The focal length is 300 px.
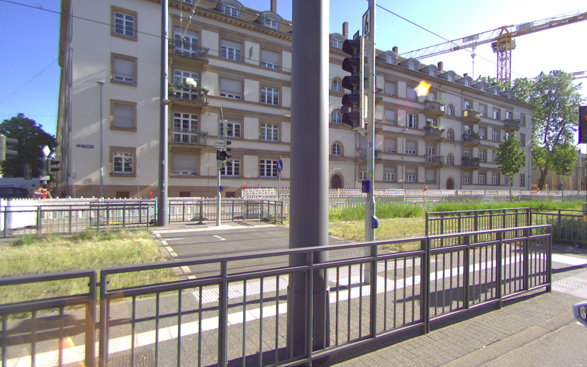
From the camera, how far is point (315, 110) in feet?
8.24

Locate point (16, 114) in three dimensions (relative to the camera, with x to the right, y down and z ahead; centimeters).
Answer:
(-4212, -1036, 4546)

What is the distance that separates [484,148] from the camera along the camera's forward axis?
44.4m

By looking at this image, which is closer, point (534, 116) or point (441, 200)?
point (441, 200)

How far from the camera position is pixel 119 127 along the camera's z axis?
2128 centimetres

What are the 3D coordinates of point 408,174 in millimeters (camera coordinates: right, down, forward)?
(13891, -1300, 36942)

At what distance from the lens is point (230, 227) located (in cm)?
1116

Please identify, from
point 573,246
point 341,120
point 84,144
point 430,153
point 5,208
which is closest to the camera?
point 341,120

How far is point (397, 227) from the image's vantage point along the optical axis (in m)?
10.8

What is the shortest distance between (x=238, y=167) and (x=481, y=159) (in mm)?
36784

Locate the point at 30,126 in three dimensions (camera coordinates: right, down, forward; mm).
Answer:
(-39320, -8453, 44566)

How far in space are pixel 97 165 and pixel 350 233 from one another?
1916 centimetres

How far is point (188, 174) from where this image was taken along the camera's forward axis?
23618 mm

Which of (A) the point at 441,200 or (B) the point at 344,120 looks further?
(A) the point at 441,200

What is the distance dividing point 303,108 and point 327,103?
0.68 ft

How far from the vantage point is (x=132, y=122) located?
71.3 feet

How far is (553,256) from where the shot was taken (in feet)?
21.5

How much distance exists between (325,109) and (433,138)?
4016 centimetres

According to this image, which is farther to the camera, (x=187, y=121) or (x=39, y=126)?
(x=39, y=126)

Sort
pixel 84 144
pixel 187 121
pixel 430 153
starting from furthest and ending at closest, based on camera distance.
pixel 430 153, pixel 187 121, pixel 84 144

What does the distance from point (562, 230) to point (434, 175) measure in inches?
1248

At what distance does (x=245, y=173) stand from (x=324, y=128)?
23.9 meters

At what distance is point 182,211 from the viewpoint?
1462 centimetres
